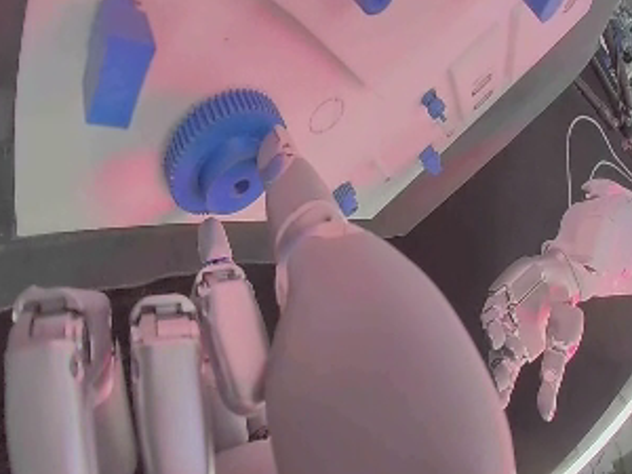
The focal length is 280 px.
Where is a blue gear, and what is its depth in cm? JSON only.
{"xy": [209, 163], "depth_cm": 11.5}
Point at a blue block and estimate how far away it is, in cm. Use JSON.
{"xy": [121, 47], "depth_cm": 4.9}
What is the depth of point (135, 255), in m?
0.17
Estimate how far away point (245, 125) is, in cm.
11.4
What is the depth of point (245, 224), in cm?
22.0
